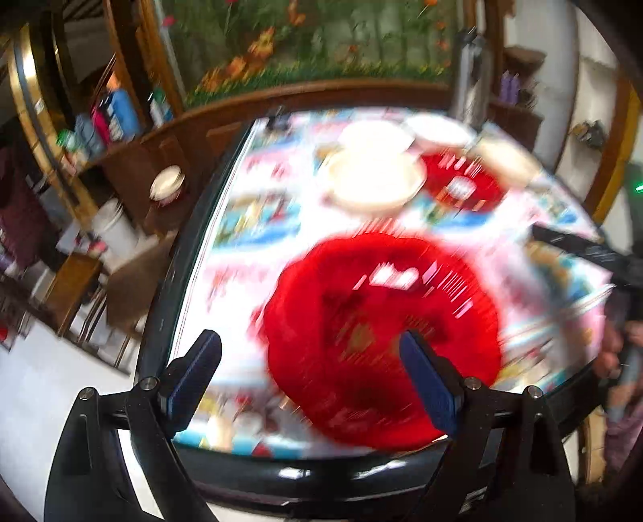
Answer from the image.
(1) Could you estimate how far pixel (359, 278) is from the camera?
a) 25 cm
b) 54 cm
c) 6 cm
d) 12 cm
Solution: a
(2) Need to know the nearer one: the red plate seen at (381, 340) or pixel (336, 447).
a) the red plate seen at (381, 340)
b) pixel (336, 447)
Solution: b
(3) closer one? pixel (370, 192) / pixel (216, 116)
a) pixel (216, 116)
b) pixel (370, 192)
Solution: b
